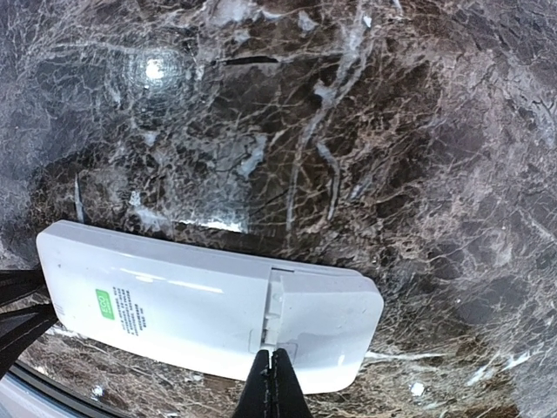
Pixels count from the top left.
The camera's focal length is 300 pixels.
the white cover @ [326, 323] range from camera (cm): 9.5
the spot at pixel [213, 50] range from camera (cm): 8.5
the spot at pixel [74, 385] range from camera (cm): 17.0
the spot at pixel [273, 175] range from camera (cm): 9.7
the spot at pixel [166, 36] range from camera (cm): 8.5
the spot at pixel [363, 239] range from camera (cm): 10.1
